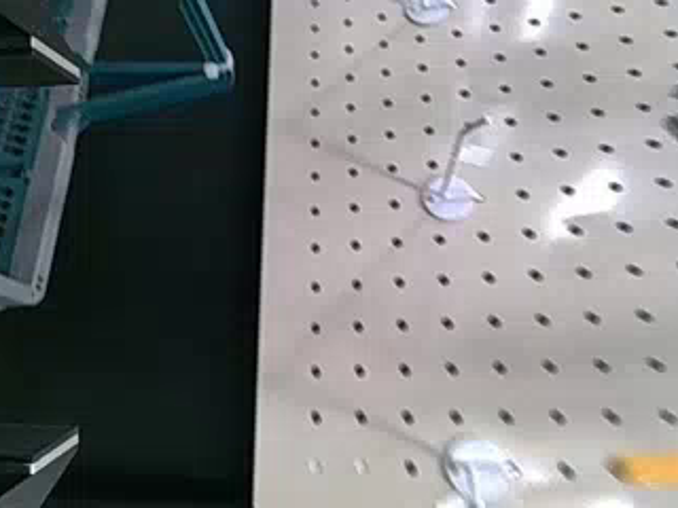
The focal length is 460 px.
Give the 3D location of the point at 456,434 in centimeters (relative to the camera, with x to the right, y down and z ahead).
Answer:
(7.0, 10.9, 28.0)

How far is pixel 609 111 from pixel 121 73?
33.6cm

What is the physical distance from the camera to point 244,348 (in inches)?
13.27

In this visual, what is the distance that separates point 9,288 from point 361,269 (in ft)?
0.698

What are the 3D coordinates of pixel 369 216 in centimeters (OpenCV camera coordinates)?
(2.2, -2.7, 33.3)

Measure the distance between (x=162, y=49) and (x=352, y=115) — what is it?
217 millimetres

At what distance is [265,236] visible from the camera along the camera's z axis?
0.339 m

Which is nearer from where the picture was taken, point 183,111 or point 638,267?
point 638,267

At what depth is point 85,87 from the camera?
0.305m

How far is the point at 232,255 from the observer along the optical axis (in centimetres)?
36.1

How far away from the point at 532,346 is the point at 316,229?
161mm

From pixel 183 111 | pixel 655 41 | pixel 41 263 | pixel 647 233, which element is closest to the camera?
pixel 41 263

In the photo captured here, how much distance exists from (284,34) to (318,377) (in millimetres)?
294

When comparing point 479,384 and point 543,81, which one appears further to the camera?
point 543,81

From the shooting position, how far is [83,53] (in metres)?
0.307

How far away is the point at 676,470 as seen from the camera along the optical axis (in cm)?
19.0

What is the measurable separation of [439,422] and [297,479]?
0.095 m

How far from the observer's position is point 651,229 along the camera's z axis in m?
0.304

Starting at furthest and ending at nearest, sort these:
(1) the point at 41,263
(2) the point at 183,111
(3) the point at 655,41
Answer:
1. (2) the point at 183,111
2. (3) the point at 655,41
3. (1) the point at 41,263

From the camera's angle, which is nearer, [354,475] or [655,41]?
[354,475]

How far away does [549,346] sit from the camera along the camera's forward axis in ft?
0.949

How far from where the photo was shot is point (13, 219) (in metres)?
0.265

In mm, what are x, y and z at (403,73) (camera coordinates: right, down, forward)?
(51, -144, 368)
